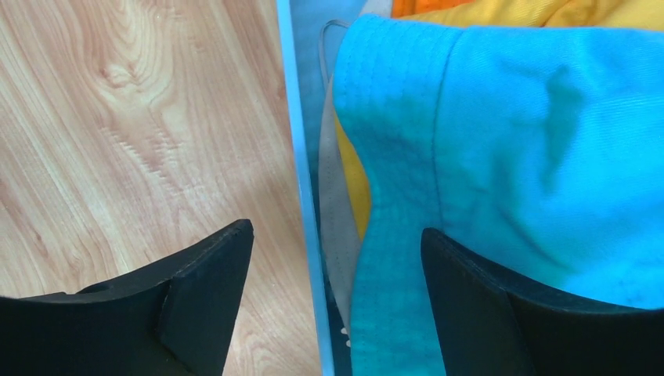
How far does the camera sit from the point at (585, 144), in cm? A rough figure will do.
10 centimeters
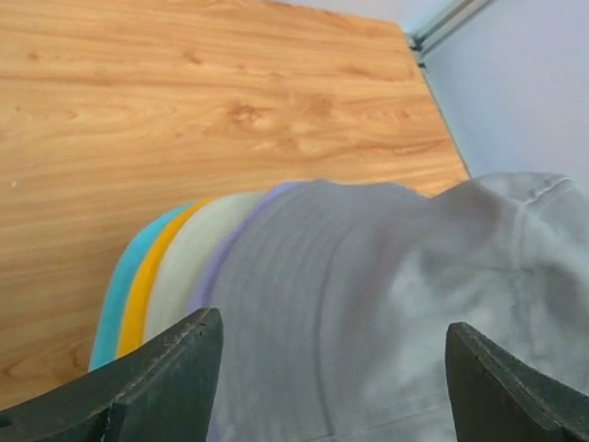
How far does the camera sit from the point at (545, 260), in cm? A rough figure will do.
20 centimeters
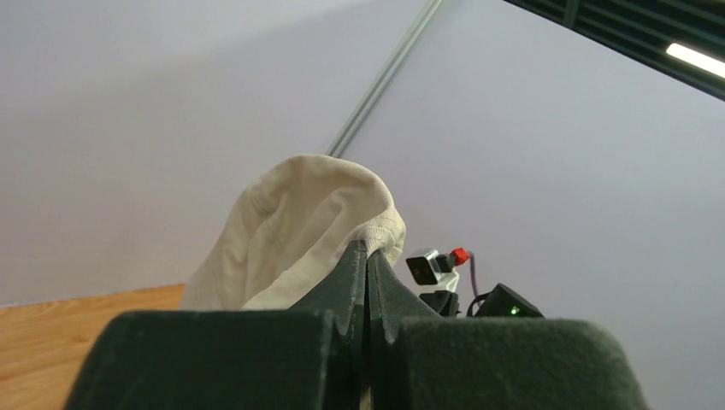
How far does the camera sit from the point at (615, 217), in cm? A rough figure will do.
73 centimeters
